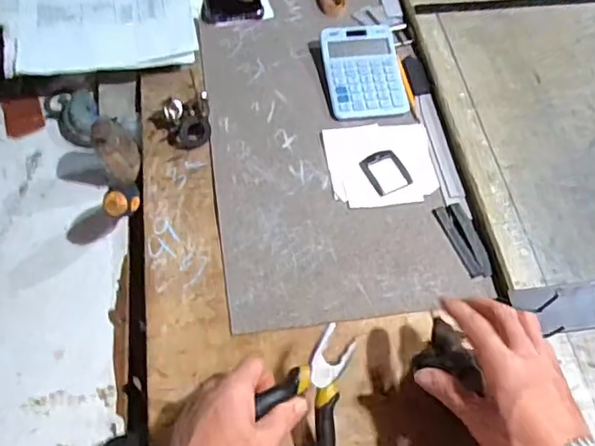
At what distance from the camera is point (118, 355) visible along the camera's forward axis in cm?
56.7

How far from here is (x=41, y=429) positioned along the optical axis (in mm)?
529

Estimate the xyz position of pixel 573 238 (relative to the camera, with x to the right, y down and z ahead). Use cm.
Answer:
(30.0, 1.7, 59.5)

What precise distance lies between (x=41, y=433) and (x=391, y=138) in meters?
0.50

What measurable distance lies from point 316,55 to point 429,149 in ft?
0.65

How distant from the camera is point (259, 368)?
0.47m

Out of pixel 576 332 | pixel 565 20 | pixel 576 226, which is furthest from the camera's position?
pixel 565 20

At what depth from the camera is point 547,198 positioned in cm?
61.7

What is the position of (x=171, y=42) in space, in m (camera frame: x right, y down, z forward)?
(-0.160, -0.230, 0.694)

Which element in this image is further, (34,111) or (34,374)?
(34,111)

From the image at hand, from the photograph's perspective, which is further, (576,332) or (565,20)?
(565,20)

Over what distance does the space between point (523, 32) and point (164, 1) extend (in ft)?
1.59

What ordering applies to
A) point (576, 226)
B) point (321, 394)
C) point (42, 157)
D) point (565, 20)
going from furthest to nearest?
point (565, 20)
point (42, 157)
point (576, 226)
point (321, 394)

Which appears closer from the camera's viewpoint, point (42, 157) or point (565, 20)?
point (42, 157)

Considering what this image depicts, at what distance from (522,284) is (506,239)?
50mm

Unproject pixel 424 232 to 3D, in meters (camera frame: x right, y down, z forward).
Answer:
(0.142, 0.011, 0.611)

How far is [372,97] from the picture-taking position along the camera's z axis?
689 millimetres

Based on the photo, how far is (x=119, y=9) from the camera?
716 mm

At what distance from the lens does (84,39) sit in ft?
2.28

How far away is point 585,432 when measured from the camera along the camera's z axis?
1.273ft

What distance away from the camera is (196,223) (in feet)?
1.98

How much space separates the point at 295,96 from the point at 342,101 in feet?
0.20

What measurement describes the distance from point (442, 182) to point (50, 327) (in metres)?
0.47
